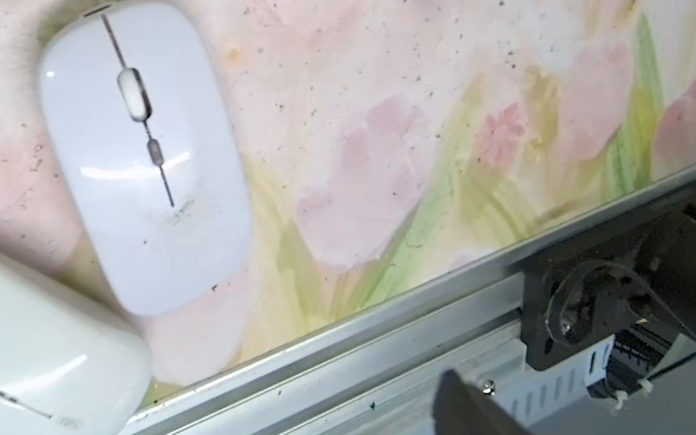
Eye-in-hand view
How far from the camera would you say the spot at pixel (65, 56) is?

approx. 0.15 m

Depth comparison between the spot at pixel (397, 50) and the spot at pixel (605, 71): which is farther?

the spot at pixel (605, 71)

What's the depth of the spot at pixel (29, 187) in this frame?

approx. 0.18 m

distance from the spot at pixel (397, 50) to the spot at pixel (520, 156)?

approx. 0.10 m

